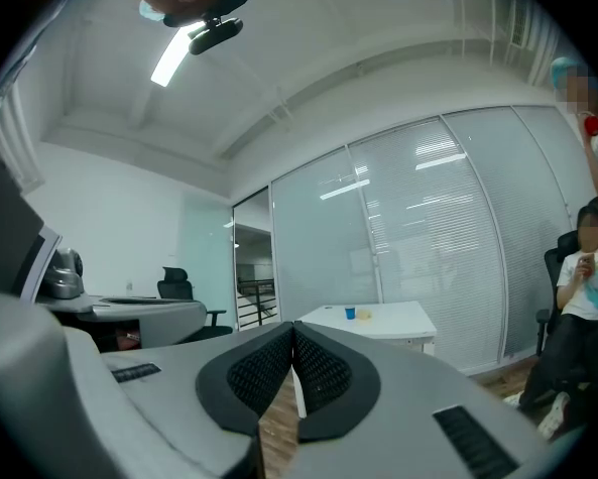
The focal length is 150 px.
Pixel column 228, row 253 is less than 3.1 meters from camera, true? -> Yes.
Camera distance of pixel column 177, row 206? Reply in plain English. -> Along the camera's viewing axis, pixel column 177, row 206 is 1.69 meters out.
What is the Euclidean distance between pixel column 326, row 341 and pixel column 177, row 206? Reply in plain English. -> The direct distance between pixel column 326, row 341 and pixel column 177, row 206 works out to 2.34 meters.
